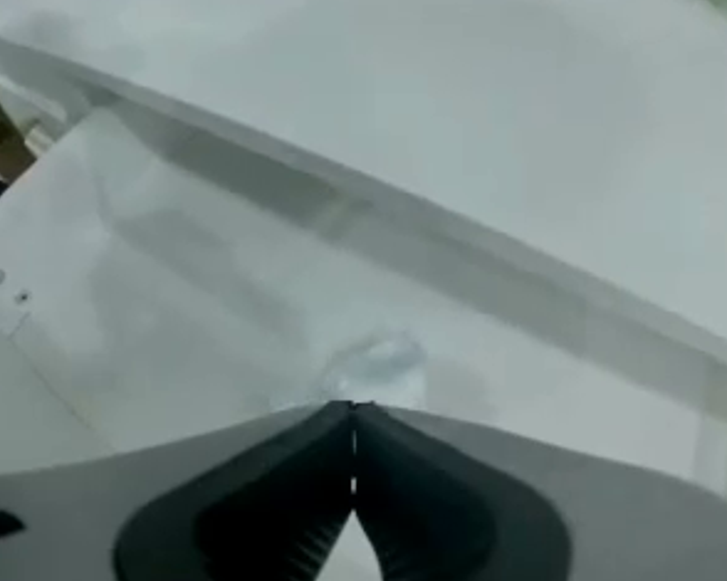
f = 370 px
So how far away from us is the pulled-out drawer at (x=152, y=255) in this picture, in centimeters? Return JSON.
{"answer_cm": 26.8}
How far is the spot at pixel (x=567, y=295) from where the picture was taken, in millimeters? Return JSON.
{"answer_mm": 267}
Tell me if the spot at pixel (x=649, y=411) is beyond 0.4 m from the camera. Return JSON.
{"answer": false}
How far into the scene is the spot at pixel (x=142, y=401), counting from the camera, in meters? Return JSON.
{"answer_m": 0.227}
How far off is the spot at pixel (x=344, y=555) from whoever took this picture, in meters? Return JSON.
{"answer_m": 0.205}
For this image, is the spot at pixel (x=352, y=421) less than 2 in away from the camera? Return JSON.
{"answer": false}
